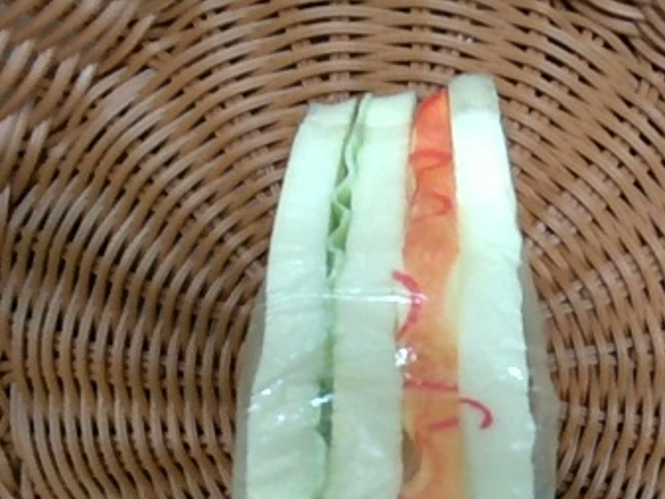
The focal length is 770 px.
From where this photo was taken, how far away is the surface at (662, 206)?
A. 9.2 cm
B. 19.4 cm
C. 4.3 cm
B.
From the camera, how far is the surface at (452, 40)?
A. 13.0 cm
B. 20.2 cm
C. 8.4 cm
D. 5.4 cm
B.
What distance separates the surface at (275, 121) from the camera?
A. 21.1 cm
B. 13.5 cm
A.
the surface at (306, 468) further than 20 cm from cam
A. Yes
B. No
B.
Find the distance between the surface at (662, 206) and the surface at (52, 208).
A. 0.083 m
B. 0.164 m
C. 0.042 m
B.
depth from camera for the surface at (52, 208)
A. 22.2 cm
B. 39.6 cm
A.
